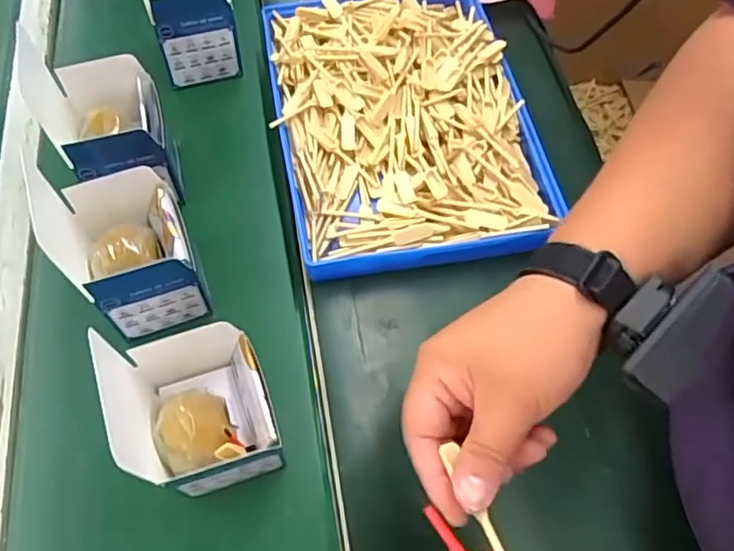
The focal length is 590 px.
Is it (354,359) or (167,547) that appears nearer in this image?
(167,547)

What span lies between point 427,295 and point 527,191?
129 millimetres

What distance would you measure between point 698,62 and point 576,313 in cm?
16.2

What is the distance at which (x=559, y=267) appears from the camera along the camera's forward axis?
1.113ft

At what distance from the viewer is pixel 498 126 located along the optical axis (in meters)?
0.552

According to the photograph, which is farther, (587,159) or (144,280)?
(587,159)

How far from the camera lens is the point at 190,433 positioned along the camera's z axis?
0.385 meters

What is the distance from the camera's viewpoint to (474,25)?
0.603 m

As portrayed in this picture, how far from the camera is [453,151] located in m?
0.547

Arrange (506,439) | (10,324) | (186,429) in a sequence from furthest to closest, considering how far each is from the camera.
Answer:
(10,324) > (186,429) > (506,439)

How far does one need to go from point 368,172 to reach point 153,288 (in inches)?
9.25

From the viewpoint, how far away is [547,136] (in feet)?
2.016

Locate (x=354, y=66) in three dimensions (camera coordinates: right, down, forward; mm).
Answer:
(-13, -205, 569)

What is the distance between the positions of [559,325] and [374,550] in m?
0.236

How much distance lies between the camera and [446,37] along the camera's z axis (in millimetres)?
591

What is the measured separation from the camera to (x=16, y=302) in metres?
0.513

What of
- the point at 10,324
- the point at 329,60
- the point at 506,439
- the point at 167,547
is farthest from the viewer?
the point at 329,60

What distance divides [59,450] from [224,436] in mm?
153

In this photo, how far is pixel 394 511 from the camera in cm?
46.7

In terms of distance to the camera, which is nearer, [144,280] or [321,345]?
[144,280]

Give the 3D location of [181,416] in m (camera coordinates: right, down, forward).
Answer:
(-0.124, 0.093, 0.388)

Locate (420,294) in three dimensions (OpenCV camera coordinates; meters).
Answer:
(0.045, 0.015, 0.540)
